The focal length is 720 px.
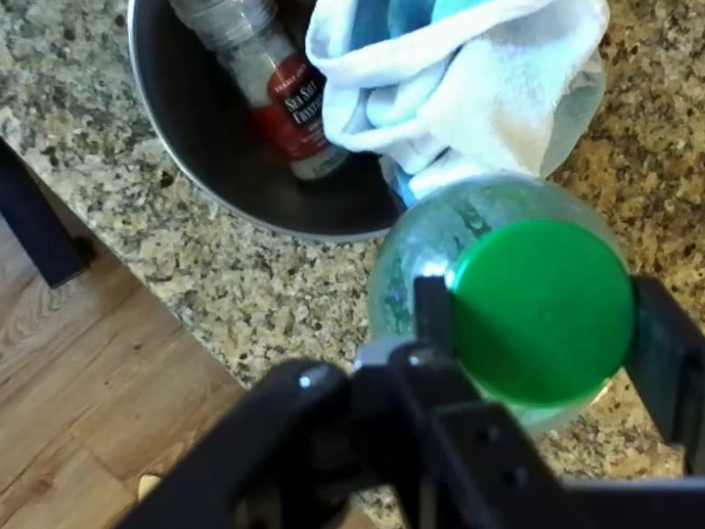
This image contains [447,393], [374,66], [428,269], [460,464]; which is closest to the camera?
[460,464]

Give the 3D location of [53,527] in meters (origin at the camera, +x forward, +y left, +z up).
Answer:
(1.412, 0.560, -0.494)

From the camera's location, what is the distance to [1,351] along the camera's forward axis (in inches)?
53.87

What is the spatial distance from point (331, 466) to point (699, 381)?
6.5cm

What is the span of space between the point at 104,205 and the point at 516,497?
0.431 meters

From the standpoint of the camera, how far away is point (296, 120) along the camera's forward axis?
0.395 m

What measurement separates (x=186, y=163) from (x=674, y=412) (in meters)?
0.256

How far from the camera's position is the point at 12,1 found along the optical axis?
457 mm

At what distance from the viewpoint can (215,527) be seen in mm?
88

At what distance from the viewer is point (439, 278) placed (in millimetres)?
159

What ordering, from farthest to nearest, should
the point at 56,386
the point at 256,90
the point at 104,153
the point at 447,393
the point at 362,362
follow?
1. the point at 56,386
2. the point at 104,153
3. the point at 256,90
4. the point at 362,362
5. the point at 447,393

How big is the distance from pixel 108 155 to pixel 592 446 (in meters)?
0.384

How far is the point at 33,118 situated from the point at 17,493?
3.771 feet

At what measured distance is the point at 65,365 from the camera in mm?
1380

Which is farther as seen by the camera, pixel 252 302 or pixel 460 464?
pixel 252 302

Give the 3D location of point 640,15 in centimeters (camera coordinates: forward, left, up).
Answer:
(48.4, -20.2, 17.4)

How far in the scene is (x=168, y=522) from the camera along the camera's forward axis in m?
0.089

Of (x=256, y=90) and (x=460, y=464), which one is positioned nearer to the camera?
(x=460, y=464)

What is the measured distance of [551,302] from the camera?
15.2 cm

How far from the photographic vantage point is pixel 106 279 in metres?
1.371

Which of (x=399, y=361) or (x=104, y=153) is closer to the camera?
(x=399, y=361)

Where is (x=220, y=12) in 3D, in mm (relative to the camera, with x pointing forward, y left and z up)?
(361, 66, 126)
